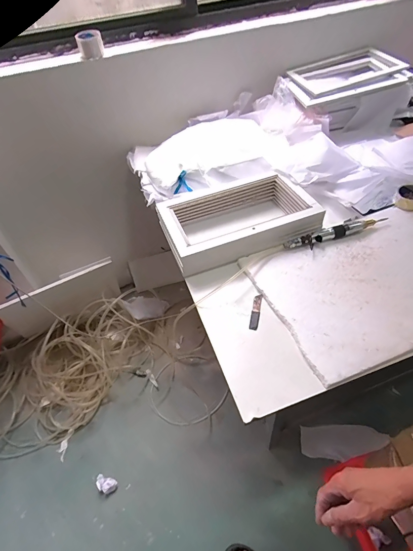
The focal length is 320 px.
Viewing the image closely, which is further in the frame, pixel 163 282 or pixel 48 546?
pixel 163 282

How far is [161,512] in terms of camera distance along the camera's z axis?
120.3 cm

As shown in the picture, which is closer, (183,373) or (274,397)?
(274,397)

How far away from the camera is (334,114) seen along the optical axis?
4.832 feet

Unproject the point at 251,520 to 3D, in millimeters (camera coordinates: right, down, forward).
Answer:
(164, 898, 1167)

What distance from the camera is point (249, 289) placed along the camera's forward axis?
840 millimetres

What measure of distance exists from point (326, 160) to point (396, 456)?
964mm

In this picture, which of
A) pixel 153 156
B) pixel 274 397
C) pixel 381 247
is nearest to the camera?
pixel 274 397

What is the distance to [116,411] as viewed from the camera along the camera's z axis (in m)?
1.441

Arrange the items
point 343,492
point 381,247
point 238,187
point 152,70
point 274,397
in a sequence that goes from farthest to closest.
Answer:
1. point 152,70
2. point 238,187
3. point 381,247
4. point 274,397
5. point 343,492

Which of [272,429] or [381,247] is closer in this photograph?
[381,247]

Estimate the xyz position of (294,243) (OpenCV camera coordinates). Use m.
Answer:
(0.251, -0.090, 0.907)

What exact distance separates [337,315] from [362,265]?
0.195m

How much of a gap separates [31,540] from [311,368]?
1264 mm

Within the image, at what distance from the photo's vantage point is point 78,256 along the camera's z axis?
6.258ft

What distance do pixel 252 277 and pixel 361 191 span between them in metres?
0.543

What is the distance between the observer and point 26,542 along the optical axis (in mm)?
1166

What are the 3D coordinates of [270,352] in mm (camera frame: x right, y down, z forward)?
(145, 176, 725)

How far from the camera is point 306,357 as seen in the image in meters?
0.686

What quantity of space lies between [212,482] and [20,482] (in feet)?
2.614

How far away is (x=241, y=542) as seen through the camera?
1116 mm

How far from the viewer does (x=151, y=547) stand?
1.141 m

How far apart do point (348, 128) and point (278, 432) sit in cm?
144.0
